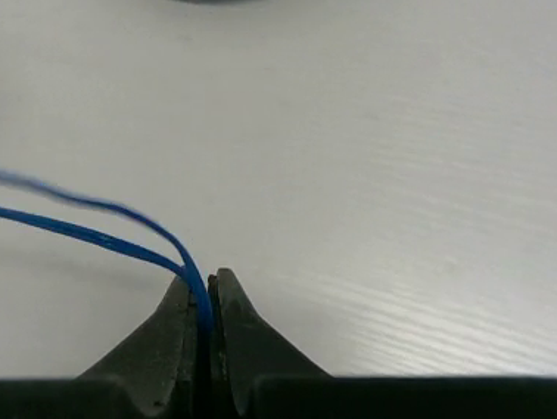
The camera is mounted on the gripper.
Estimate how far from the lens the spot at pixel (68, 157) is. 0.294 meters.
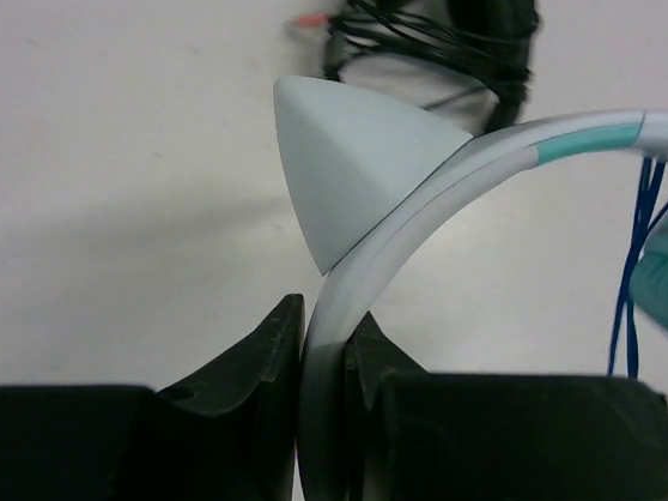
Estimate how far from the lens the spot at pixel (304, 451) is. 0.106 meters.
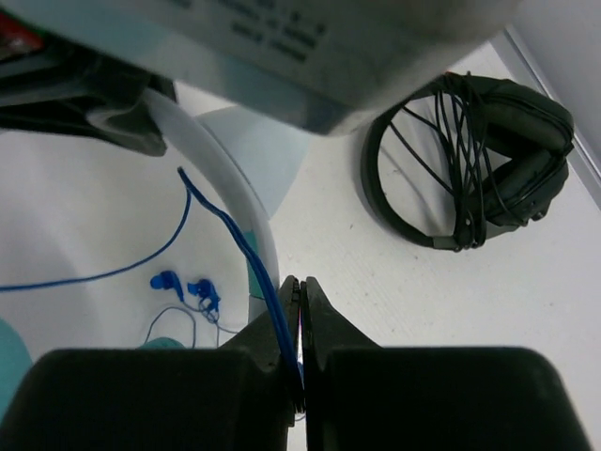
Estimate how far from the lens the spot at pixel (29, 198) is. 0.299 meters.
